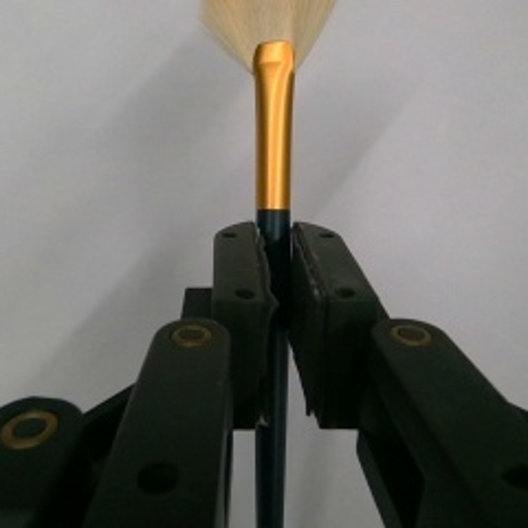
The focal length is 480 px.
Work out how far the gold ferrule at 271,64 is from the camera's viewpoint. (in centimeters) 8.9 centimeters
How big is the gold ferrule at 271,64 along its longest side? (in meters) 0.031 meters
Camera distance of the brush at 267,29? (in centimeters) 9.0 centimeters
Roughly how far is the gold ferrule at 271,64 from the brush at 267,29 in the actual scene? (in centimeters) 0.7 centimeters
